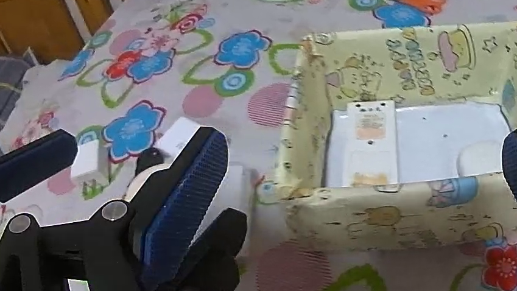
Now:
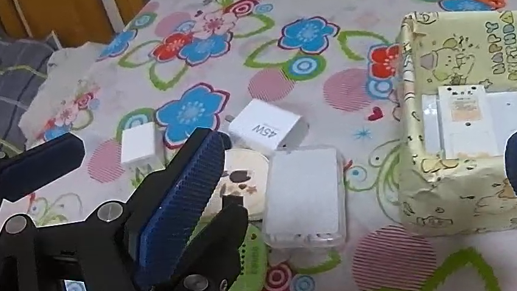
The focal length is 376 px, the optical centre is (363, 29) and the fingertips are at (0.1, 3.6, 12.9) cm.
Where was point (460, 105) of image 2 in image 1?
[366, 123]
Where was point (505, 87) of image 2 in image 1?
[419, 102]
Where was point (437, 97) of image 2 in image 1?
[346, 114]
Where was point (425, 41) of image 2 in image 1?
[327, 61]
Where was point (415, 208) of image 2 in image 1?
[296, 227]
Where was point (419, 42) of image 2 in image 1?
[320, 62]
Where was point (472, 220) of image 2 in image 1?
[353, 241]
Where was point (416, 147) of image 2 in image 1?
[280, 174]
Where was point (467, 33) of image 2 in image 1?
[368, 51]
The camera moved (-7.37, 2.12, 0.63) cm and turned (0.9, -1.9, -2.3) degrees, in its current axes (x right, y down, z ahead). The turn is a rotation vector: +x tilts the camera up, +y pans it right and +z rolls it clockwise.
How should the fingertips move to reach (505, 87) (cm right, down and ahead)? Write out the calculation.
In image 1: (419, 102)
Lens distortion: too large to triangulate
Estimated depth ≈ 33.6 cm
Right of the camera ≈ 13.4 cm
Down from the camera ≈ 5.4 cm
From the fingertips = (right, down, depth) - fingertips = (13.4, 5.4, 33.6) - (0.1, 3.6, 12.9) = (13.3, 1.8, 20.7) cm
Between the fingers? no
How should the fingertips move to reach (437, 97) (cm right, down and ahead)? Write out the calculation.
In image 1: (346, 114)
Lens distortion: small
Without the rotation = (346, 114) rotated by (-0.9, 1.9, 2.3) degrees = (355, 120)
Shift in x = 355 - 437 = -82 px
Pixels from centre = 355 - 363 = -8 px
Depth = (focal length · move right - pixels from centre · move ahead) / shift = (376 · (-7.37) - (-8) · 0.63) / (-82) = (-2771.12 - (-5.04)) / (-82) = -2766.08 / (-82) = 33.7 cm
Right of the camera ≈ 6.8 cm
Down from the camera ≈ 6.2 cm
From the fingertips = (right, down, depth) - fingertips = (6.8, 6.2, 33.7) - (0.1, 3.6, 12.9) = (6.7, 2.6, 20.8) cm
Between the fingers? no
